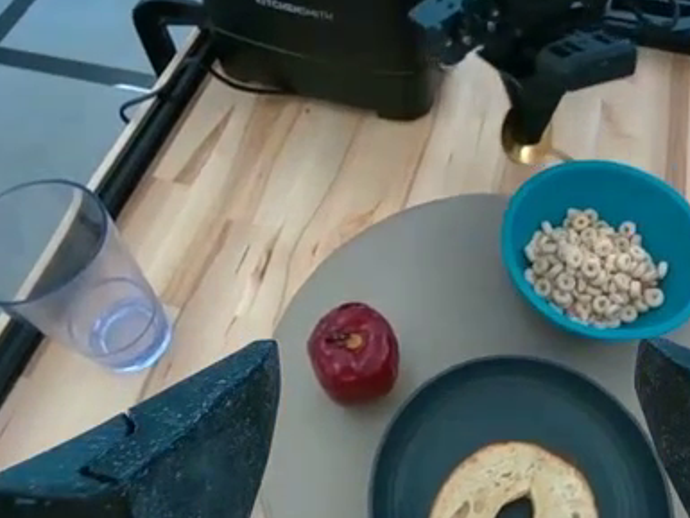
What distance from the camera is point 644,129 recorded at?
0.546 m

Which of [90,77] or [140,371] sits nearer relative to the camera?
[140,371]

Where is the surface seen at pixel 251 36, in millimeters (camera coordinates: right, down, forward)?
(-86, -210, 563)

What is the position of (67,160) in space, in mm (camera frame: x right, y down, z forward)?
(-785, -281, 1745)

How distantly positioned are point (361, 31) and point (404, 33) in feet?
0.124

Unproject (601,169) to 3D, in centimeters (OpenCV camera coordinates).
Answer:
(20.7, -7.2, 44.9)

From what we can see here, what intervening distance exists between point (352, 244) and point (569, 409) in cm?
22.3

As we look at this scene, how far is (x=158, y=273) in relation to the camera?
514 millimetres

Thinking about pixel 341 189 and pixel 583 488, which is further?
pixel 341 189

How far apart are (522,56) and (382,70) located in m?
0.160

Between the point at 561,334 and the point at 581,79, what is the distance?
201mm

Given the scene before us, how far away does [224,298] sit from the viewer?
19.52 inches

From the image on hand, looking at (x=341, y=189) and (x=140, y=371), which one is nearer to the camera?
(x=140, y=371)

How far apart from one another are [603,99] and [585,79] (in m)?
0.258

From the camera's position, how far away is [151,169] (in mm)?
573

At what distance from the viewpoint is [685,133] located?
0.539 m

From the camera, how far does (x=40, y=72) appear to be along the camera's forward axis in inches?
76.44

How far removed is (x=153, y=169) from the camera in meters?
0.573

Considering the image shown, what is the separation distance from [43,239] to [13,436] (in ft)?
0.537

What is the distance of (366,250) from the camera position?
50.5 centimetres

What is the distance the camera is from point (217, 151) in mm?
579

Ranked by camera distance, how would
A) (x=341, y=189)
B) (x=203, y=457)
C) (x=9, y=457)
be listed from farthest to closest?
1. (x=341, y=189)
2. (x=9, y=457)
3. (x=203, y=457)

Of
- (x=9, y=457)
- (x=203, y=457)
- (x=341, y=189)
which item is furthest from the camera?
(x=341, y=189)
